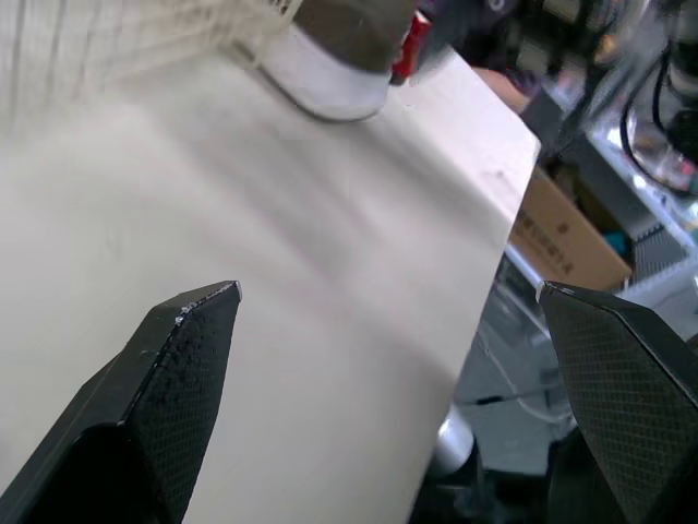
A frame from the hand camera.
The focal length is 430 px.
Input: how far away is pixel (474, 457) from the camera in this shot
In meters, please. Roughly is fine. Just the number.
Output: 0.37
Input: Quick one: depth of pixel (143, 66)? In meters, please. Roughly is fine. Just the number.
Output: 0.20
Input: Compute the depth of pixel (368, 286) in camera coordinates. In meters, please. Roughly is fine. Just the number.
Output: 0.22
